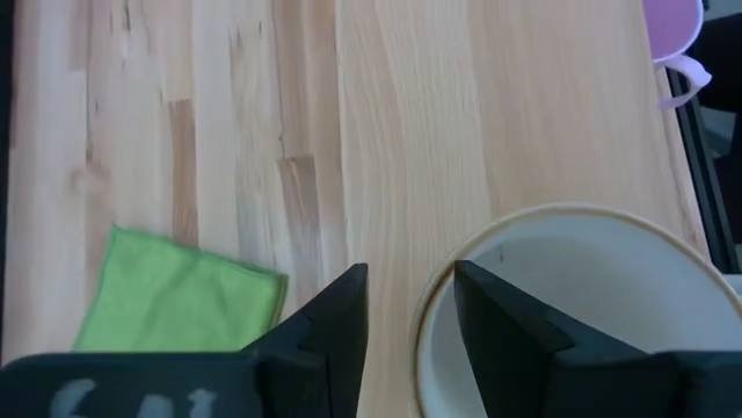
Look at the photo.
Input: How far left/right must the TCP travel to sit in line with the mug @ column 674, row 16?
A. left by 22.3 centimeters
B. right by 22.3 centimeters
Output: B.
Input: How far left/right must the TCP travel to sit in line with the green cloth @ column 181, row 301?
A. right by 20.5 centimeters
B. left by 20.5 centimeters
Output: B.
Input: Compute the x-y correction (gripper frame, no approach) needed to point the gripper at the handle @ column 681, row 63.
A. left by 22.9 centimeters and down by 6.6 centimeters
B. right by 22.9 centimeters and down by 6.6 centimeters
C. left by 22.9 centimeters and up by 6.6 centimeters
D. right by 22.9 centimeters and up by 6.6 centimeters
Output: D.
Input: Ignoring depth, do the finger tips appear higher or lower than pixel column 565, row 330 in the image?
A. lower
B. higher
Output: B.
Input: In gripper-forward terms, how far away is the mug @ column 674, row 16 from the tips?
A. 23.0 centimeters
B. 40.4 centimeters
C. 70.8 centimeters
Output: A.
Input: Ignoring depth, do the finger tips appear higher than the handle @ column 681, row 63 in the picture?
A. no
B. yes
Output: A.
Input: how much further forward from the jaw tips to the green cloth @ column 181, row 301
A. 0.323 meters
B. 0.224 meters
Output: B.
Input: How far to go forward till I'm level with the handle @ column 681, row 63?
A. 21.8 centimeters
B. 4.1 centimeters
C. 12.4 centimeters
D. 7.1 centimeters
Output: A.
